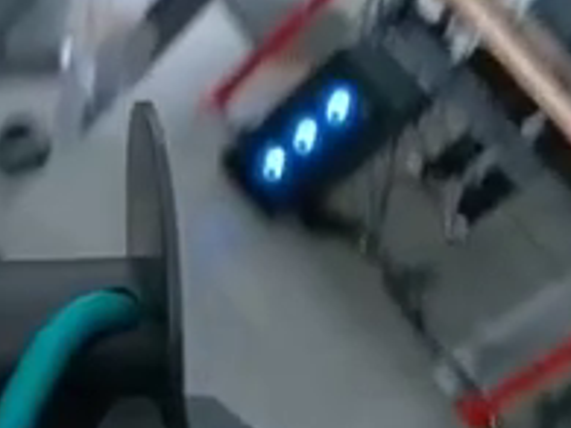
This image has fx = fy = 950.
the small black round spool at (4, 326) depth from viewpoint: 12 cm
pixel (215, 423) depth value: 9 cm
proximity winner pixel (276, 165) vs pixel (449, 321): Pixel (276, 165)
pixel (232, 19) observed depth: 365 cm
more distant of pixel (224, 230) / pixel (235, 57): Pixel (235, 57)
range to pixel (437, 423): 286 cm
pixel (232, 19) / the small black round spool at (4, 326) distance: 361 cm
